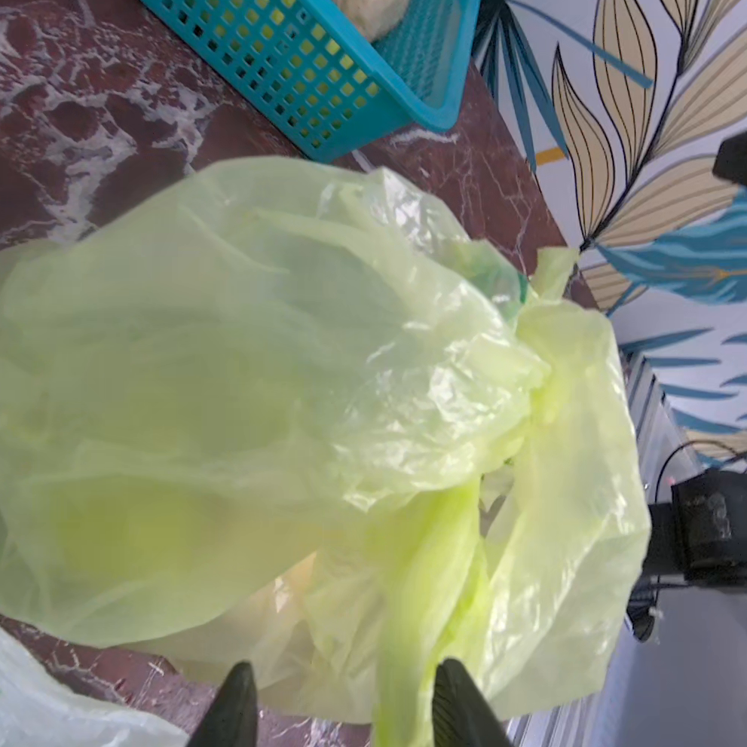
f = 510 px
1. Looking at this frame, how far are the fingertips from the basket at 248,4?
roughly 32.4 centimeters
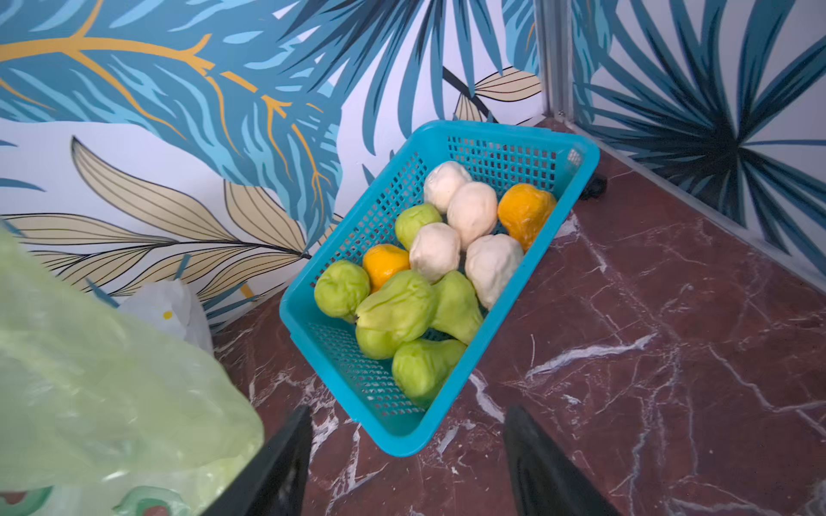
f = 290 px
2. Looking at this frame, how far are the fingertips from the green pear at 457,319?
roughly 24.9 centimeters
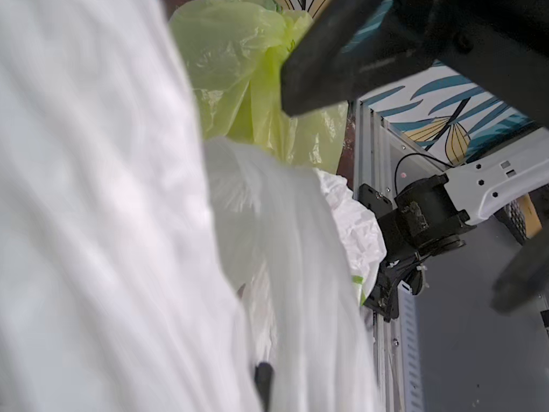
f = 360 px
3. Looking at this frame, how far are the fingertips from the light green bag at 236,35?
roughly 28.3 centimeters
